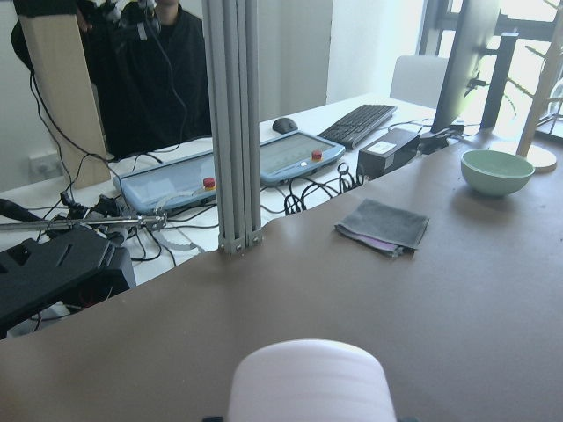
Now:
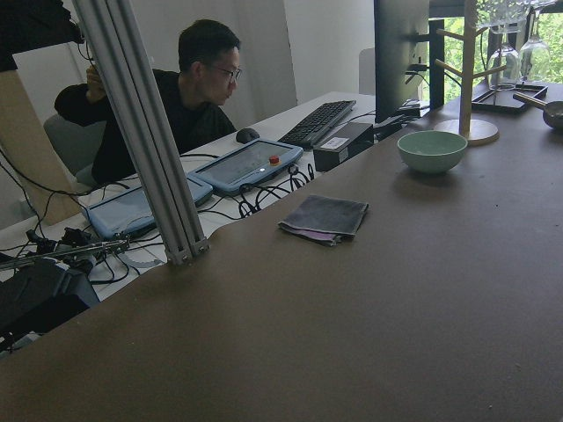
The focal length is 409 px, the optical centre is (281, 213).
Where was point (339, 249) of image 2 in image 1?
[399, 261]
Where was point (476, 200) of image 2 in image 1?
[541, 231]
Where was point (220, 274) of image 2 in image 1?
[274, 270]
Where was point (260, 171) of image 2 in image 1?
[302, 166]
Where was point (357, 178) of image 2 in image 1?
[413, 189]
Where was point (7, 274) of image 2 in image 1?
[34, 234]
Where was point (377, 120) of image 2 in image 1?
[433, 130]
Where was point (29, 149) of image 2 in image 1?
[70, 107]
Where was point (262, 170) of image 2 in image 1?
[304, 164]
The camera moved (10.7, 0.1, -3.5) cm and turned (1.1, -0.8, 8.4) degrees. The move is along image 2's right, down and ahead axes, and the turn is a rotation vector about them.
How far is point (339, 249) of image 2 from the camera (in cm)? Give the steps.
Same point in image 1: (399, 261)
Lens distortion: small
Without the rotation = (399, 261) rotated by (-1.1, 0.8, -8.4) degrees = (412, 251)
Shift in x = 412 - 339 = 73 px
Pixels from centre = 412 - 281 = 131 px
Depth = (focal length × move right - pixels from centre × move ahead) / shift = (409 × 10.7 - 131 × (-3.5)) / 73 = (4376.3 - (-458.5)) / 73 = 4834.8 / 73 = 66.2 cm
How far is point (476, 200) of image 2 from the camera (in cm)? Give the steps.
Same point in image 1: (541, 231)
Lens distortion: small
Without the rotation = (541, 231) rotated by (-1.1, 0.8, -8.4) degrees = (550, 200)
Shift in x = 550 - 476 = 74 px
Pixels from centre = 550 - 281 = 269 px
Depth = (focal length × move right - pixels from centre × move ahead) / shift = (409 × 10.7 - 269 × (-3.5)) / 74 = (4376.3 - (-941.5)) / 74 = 5317.8 / 74 = 71.9 cm
